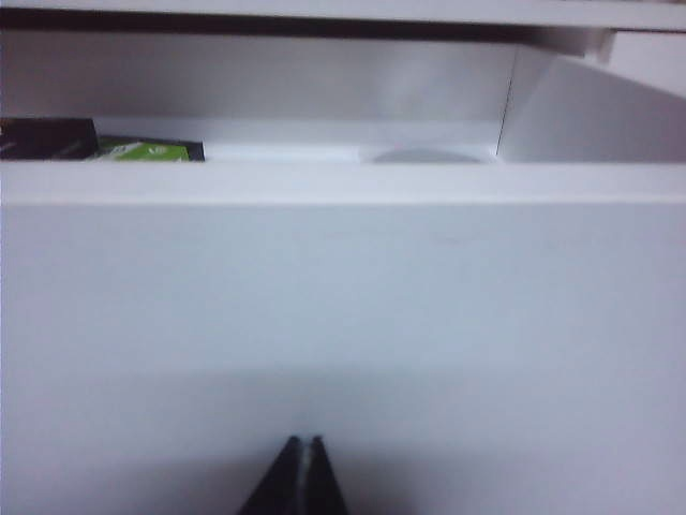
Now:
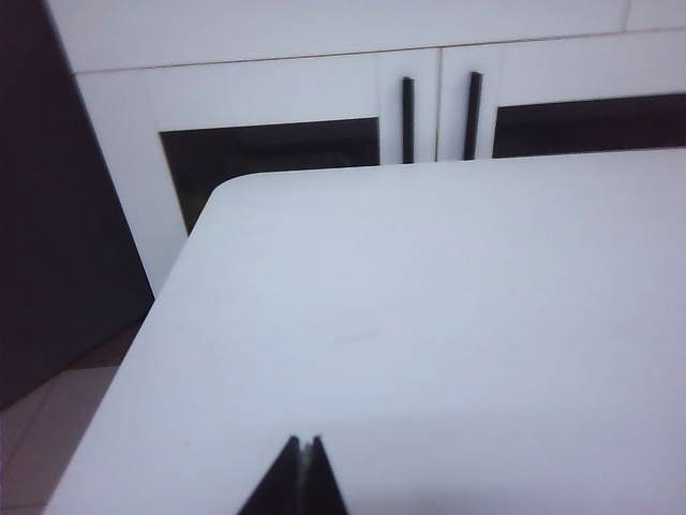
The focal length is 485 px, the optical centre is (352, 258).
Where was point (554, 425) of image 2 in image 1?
out of view
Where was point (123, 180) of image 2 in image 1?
out of view
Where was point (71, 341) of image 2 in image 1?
out of view
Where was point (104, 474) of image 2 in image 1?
out of view
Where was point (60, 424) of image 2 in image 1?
out of view
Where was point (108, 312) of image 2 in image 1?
out of view
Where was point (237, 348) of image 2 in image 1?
out of view
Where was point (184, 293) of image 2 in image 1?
out of view
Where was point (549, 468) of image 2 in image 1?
out of view
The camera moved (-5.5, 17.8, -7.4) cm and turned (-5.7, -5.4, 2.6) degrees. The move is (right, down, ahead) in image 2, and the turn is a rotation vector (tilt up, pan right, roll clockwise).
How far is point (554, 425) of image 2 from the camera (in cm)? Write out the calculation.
Same point in image 1: out of view, so can't triangulate
Estimated depth ≈ 25.3 cm
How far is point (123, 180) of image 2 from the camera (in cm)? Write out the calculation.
Same point in image 1: out of view, so can't triangulate
Estimated depth ≈ 60.3 cm
